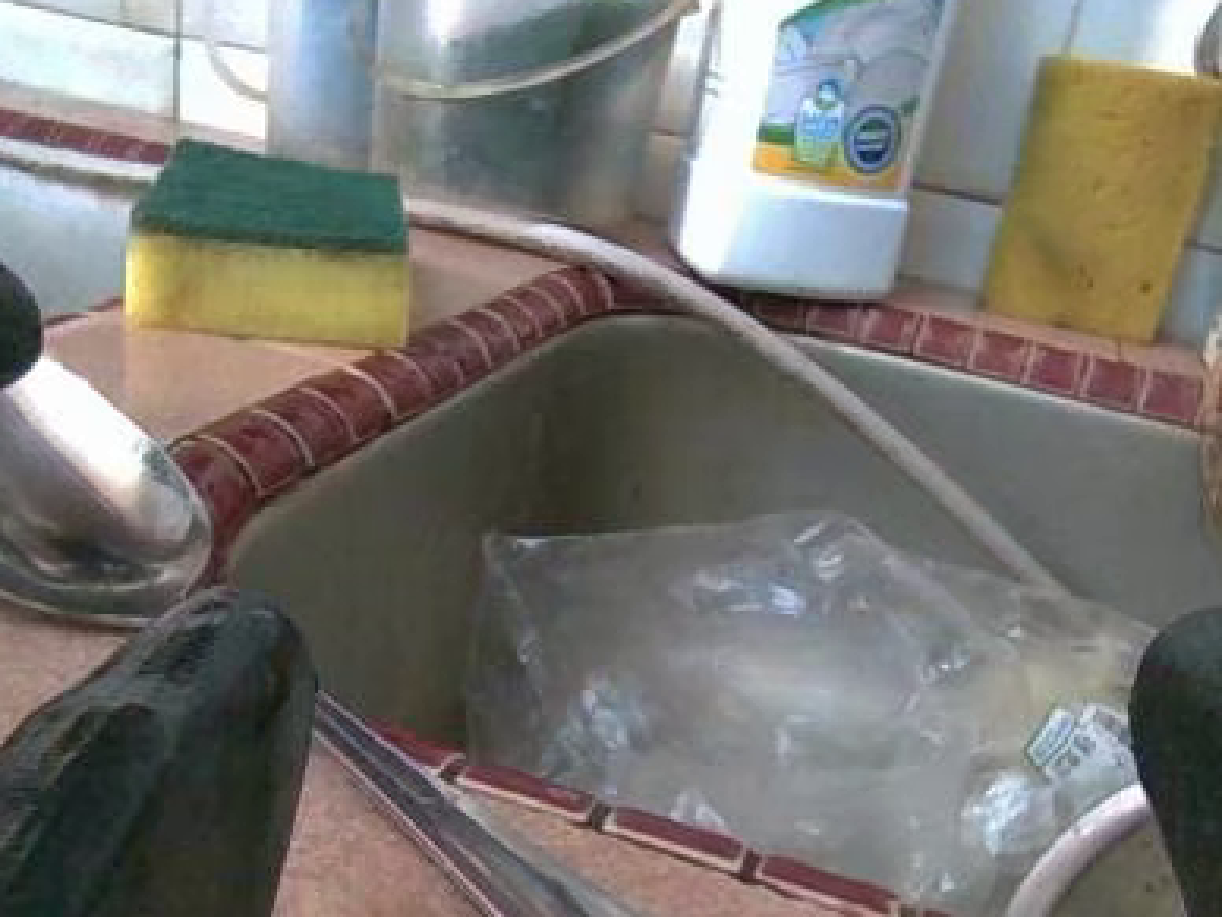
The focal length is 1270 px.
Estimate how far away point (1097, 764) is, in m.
0.38
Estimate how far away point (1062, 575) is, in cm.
44.7
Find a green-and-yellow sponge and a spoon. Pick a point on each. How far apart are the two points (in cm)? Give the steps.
Green-and-yellow sponge: at (250, 244), depth ≈ 30.0 cm
Spoon: at (33, 486), depth ≈ 17.6 cm
Offset in the image plane ≈ 6.8 cm
Depth offset = 30.0 - 17.6 = 12.4 cm
Straight-line distance = sqrt(offset in the image plane^2 + depth offset^2) = sqrt(6.8^2 + 12.4^2) = 14.1 cm
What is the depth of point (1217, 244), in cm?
44.9
